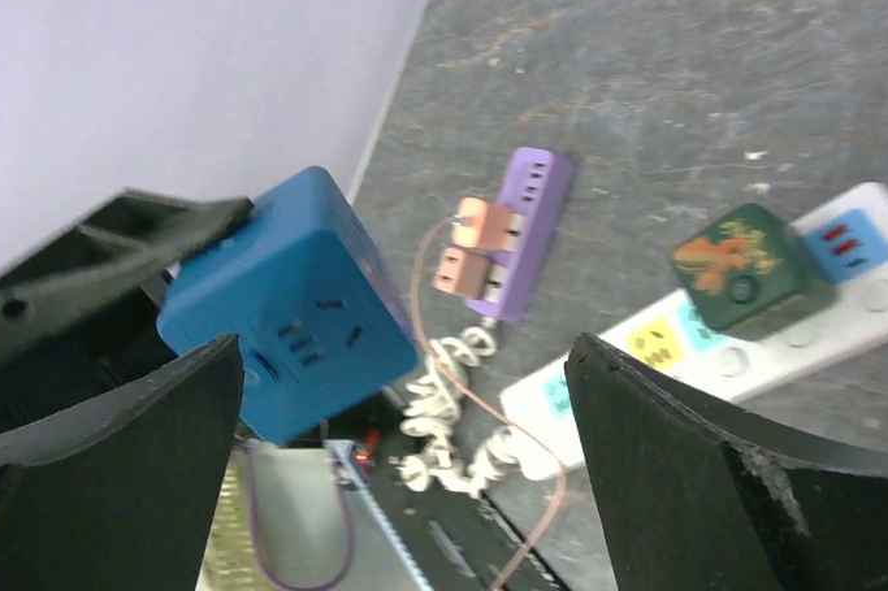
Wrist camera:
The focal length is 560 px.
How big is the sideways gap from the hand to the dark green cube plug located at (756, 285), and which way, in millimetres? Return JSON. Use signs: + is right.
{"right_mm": 180}
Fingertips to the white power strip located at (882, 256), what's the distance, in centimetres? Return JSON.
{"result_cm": 29.4}
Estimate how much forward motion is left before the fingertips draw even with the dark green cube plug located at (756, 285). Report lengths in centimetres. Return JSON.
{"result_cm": 9.9}
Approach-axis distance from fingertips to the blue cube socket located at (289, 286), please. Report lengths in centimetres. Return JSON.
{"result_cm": 1.9}
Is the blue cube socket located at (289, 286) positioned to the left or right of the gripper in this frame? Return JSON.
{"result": "left"}
